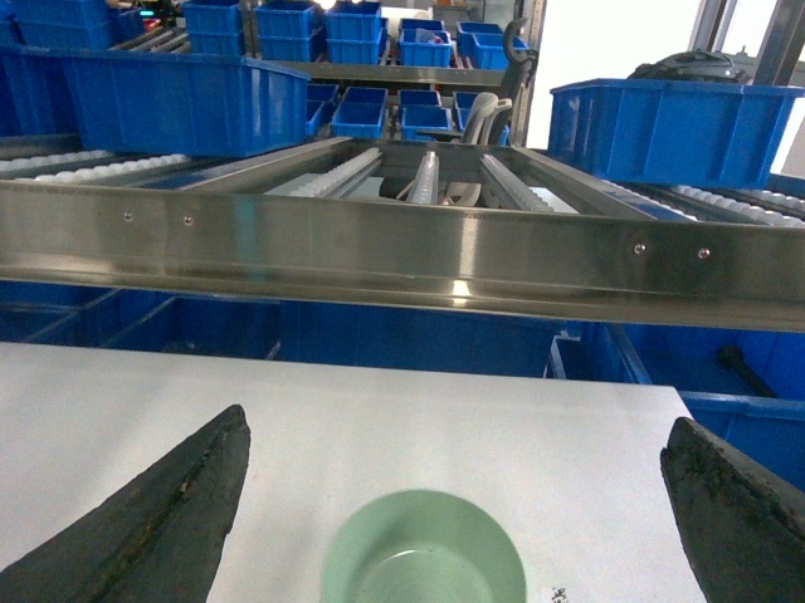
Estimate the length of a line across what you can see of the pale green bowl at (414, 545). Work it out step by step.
True size: about 11.7 cm
Edge pixels: (330, 545), (513, 545)
Size in the image = 513 - 330 = 183 px
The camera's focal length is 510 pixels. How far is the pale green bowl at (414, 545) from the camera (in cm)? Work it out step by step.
Depth = focal length * true size / size in the image = 510 * 11.7 / 183 = 32.6 cm
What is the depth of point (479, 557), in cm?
33.8
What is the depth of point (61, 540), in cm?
6.6
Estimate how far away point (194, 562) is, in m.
0.080
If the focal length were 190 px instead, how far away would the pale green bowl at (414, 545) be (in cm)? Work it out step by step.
Depth = focal length * true size / size in the image = 190 * 11.7 / 183 = 12.1 cm
